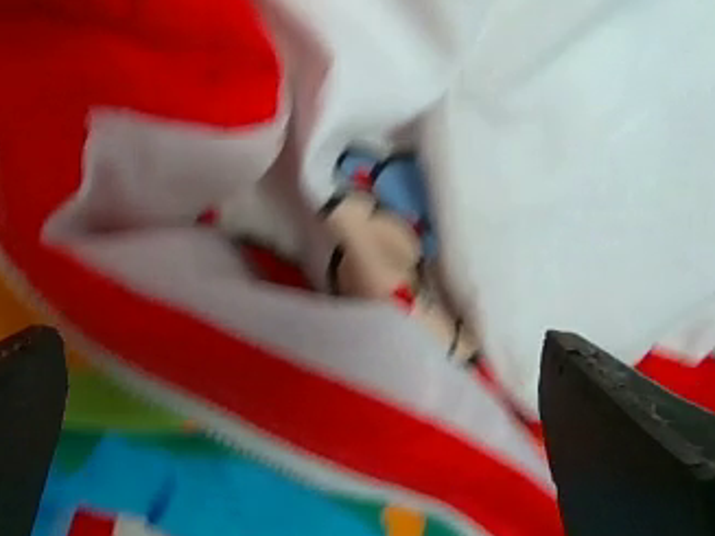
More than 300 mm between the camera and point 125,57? no
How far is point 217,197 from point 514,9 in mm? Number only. 91
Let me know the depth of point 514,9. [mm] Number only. 224
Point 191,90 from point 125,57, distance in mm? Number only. 17
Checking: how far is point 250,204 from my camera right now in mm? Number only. 233
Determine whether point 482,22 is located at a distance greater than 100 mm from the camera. yes
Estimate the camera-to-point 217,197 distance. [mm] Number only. 218
